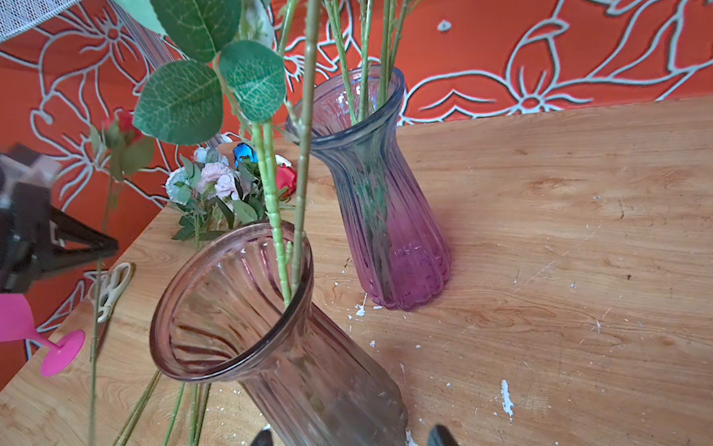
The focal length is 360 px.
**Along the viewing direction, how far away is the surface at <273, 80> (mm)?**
167mm

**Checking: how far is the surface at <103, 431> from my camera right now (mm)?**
432mm

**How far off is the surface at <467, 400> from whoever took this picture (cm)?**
31.6cm

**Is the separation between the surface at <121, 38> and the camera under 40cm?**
no

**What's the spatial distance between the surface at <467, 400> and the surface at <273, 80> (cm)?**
29.2cm

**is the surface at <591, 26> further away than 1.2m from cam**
no

